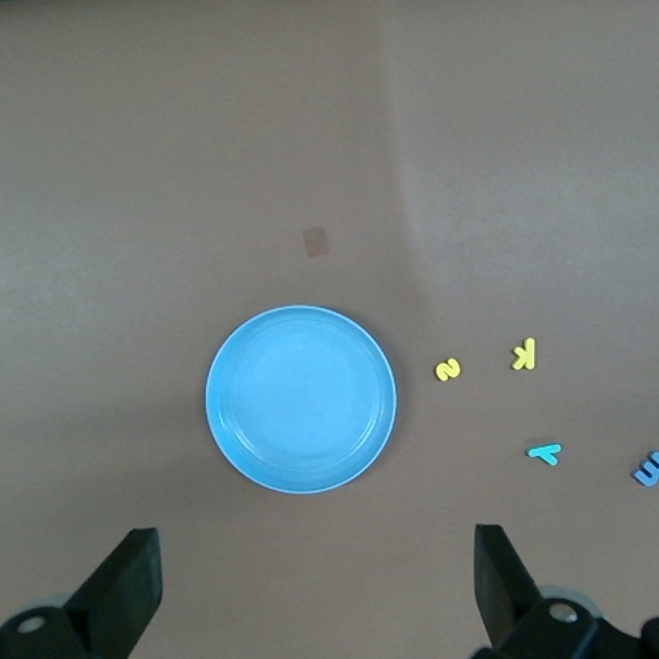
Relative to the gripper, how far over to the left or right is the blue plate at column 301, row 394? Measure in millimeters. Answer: Left by 46 millimeters
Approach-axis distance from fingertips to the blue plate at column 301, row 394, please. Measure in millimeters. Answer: 403 millimeters
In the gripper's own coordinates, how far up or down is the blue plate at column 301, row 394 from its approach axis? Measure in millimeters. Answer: Down by 36 millimeters
